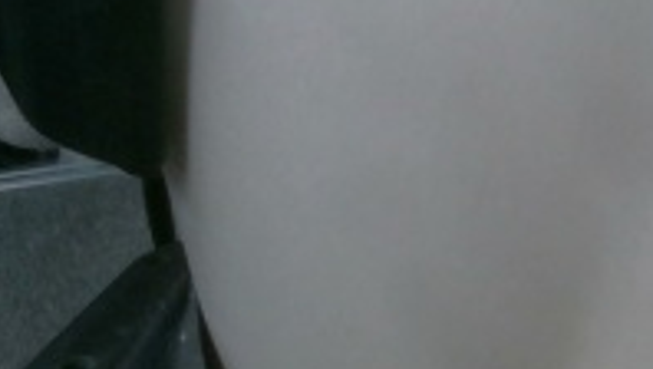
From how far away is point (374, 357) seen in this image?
0.059 m

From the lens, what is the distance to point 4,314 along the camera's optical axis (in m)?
1.106

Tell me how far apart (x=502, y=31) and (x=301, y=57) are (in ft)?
0.045

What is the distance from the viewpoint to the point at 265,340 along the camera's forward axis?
6.6 cm

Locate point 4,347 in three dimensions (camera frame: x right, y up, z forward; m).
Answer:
(-0.450, -0.233, 1.056)

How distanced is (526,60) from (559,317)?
0.021 m

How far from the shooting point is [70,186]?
1.321 metres

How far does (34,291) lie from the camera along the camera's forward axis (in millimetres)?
1133

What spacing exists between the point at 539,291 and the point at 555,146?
0.039 feet

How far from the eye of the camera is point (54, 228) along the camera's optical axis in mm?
1238

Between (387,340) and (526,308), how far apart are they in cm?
1.2

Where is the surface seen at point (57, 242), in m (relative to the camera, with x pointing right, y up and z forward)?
(-0.429, -0.096, 1.213)

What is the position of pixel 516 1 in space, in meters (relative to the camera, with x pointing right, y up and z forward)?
(0.012, 0.012, 0.045)

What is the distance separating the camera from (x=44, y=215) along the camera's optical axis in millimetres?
1266

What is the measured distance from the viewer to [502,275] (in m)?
0.053

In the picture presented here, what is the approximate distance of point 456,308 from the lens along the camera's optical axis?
2.18 inches
